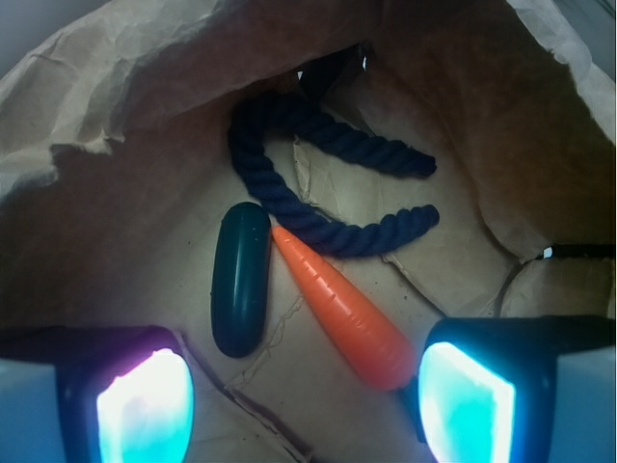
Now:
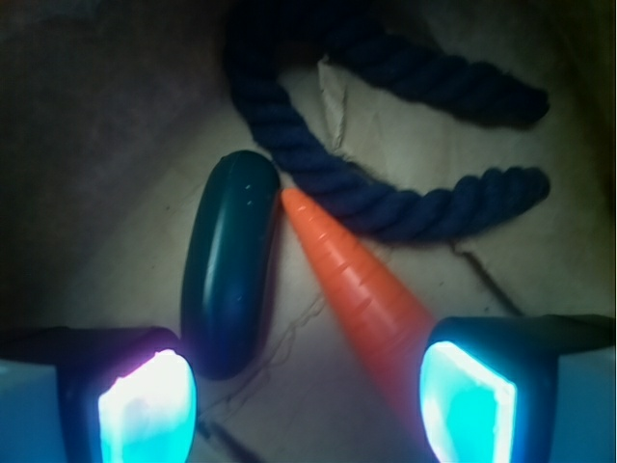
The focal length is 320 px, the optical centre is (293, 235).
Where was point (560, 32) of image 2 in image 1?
[444, 122]
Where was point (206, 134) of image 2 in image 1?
[214, 189]
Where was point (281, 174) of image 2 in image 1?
[270, 216]
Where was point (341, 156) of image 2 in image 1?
[309, 203]
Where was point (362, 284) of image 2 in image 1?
[328, 286]
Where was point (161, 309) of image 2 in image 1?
[189, 315]
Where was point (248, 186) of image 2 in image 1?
[254, 228]
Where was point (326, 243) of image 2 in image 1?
[304, 262]
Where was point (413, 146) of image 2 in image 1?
[353, 194]
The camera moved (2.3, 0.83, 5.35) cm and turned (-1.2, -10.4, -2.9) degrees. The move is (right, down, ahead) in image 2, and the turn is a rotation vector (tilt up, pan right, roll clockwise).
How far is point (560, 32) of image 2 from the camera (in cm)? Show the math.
In image 1: (444, 122)
Lens distortion: too large to triangulate
Depth by eye ≈ 9.0 cm
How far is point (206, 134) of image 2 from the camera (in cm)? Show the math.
In image 1: (214, 189)
Lens distortion: small
With the camera's turn undone = (214, 189) rotated by (1.2, 10.4, 2.9) degrees = (276, 181)
Disparity in x = 276 - 206 = 70 px
Pixels from centre = 276 - 293 = -17 px
Depth = (focal length · move right - pixels from centre · move ahead) / disparity = (320 · 2.3 - (-17) · 5.35) / 70 = (736 - (-90.95)) / 70 = 826.95 / 70 = 11.8 cm
